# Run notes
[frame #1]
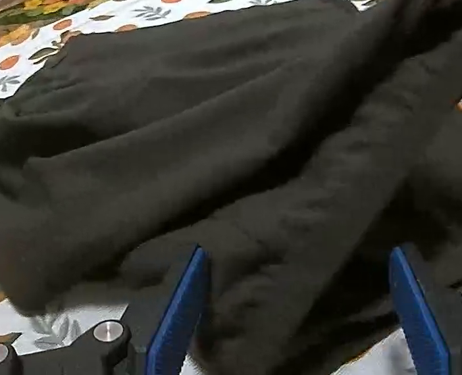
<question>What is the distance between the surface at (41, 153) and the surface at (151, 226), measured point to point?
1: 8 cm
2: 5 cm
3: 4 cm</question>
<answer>1</answer>
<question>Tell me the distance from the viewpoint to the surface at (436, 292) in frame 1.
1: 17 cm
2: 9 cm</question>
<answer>2</answer>
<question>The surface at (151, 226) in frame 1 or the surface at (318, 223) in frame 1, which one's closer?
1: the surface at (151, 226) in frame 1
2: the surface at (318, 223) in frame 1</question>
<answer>2</answer>
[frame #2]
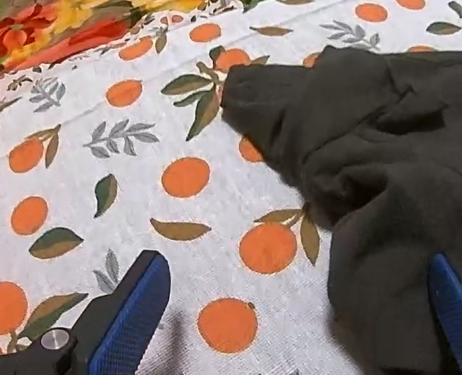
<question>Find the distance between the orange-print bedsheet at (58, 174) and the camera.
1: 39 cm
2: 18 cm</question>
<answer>2</answer>
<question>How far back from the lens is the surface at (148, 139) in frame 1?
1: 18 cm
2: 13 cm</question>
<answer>1</answer>
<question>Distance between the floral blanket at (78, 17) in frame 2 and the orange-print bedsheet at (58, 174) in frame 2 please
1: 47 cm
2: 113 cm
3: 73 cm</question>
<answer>3</answer>
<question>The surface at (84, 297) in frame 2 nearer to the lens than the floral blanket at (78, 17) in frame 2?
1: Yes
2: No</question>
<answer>1</answer>
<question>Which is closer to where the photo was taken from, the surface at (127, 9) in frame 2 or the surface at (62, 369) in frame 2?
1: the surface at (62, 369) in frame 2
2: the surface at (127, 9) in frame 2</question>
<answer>1</answer>
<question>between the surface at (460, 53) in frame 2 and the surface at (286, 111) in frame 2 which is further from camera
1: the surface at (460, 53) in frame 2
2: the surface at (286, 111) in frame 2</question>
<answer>1</answer>
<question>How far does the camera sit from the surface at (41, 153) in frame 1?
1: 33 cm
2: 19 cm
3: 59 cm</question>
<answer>2</answer>
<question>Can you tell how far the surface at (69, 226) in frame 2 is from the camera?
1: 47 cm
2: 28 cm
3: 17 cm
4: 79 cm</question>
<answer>3</answer>
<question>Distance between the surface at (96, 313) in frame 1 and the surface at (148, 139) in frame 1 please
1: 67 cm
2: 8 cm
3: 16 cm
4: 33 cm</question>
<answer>2</answer>
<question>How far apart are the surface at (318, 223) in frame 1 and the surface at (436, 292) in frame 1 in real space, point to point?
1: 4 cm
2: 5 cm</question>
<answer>2</answer>
